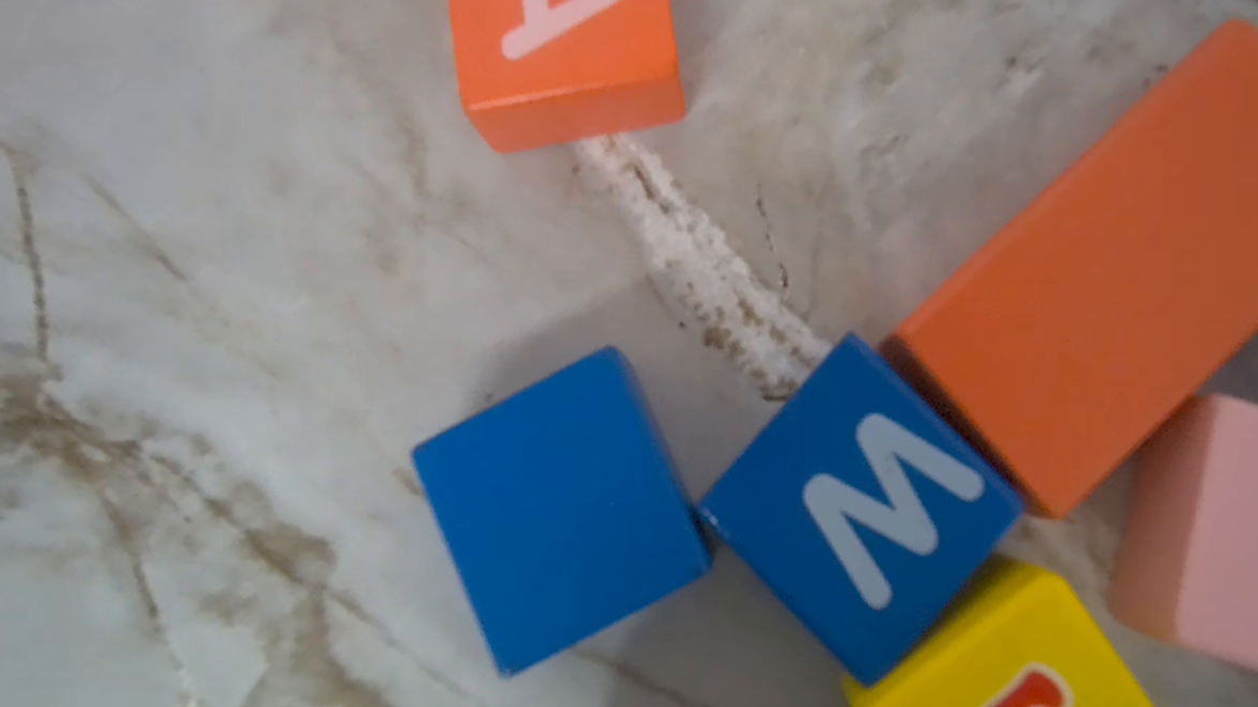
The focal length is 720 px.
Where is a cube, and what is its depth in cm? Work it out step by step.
Pixel: (859, 504)
Endpoints: (771, 422), (950, 599)
Span in the image = √((950 - 771)² + (599 - 422)²) = 252 px
Real span ≈ 2.9 cm
Distance from the camera = focal length × real span / span in the image = 720 × 2.9 / 252 = 8.3 cm
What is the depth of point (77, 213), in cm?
11.2
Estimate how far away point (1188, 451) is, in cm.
9.1
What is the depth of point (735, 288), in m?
0.106
